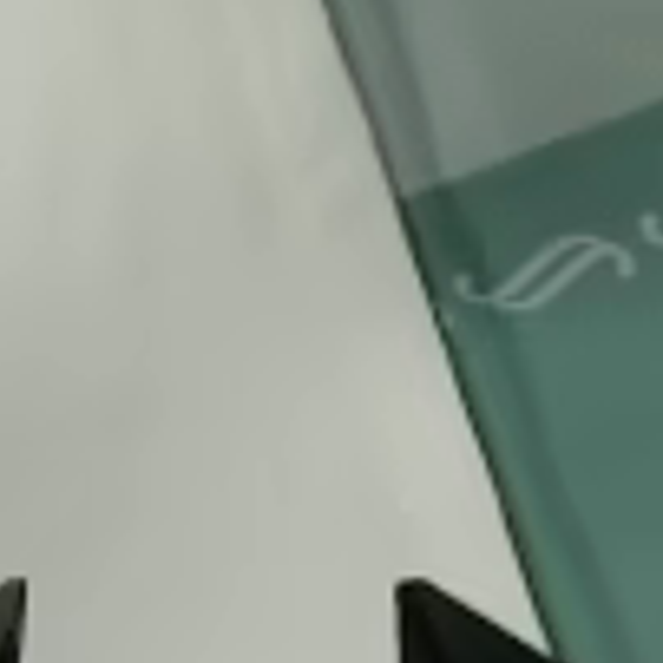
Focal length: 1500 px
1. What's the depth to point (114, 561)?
33.3 centimetres.
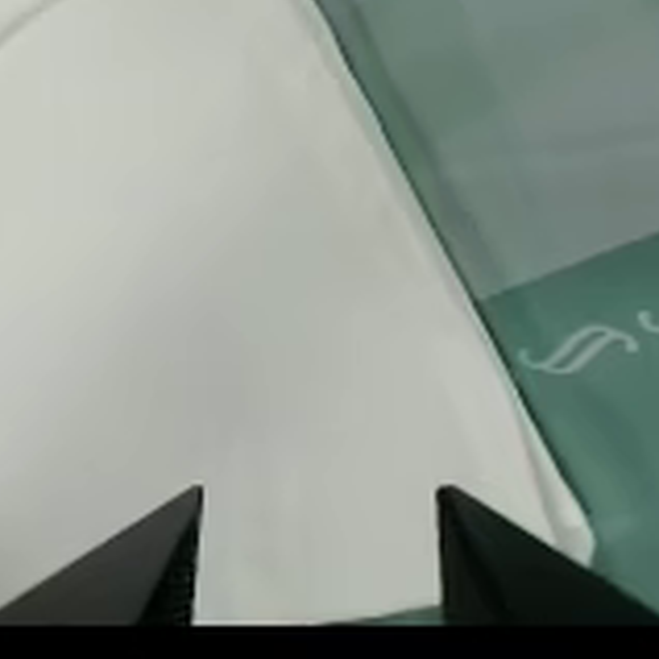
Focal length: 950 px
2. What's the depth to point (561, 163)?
22.0 centimetres.
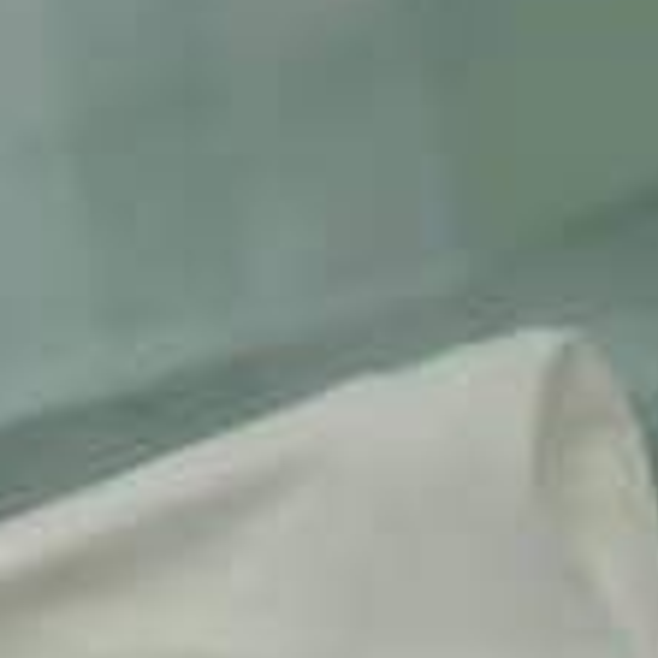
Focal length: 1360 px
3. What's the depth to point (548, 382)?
19.0 centimetres.
